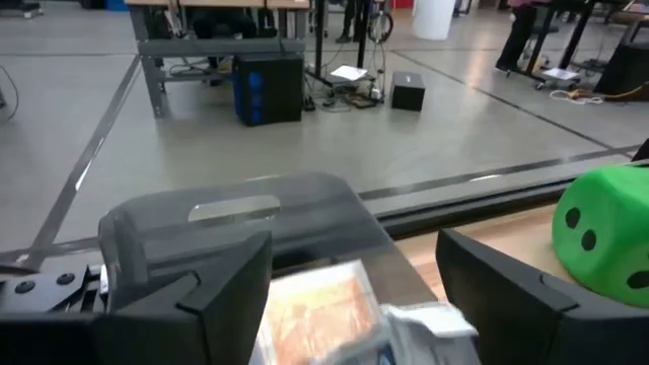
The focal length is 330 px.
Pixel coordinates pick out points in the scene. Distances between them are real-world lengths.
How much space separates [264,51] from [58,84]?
207.8cm

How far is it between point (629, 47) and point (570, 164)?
1.860 meters

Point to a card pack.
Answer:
[319,303]

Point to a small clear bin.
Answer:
(233, 203)

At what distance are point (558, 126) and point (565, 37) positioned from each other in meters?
2.132

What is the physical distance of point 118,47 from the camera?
404.5 cm

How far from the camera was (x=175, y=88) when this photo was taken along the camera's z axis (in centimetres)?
296.1

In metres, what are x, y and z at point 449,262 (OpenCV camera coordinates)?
(0.036, 0.023, 0.097)

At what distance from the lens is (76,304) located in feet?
0.613

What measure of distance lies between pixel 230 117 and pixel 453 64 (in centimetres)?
313.1

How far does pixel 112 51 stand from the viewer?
12.807ft

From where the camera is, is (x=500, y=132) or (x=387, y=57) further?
(x=387, y=57)

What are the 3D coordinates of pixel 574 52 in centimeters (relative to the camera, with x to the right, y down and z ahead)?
(274.2, -148.0, 360.5)

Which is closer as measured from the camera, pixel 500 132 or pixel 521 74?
pixel 500 132

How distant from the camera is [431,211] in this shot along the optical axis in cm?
29.6

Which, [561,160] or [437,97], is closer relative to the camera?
[561,160]

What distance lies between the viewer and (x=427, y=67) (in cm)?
414.0

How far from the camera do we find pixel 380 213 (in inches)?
11.31

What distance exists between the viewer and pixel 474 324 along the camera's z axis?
85 millimetres
